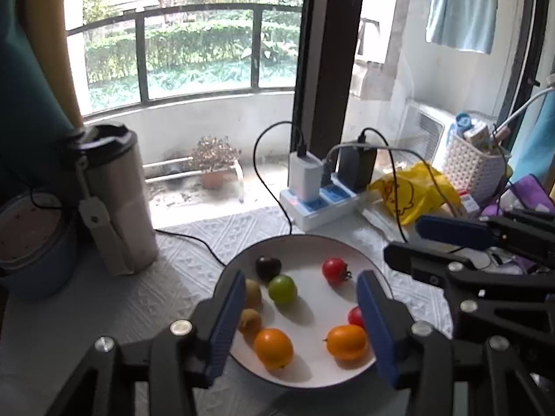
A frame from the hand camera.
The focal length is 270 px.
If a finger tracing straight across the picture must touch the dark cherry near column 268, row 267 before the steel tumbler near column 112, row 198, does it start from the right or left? Right
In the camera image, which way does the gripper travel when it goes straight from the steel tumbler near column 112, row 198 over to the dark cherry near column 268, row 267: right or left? Right
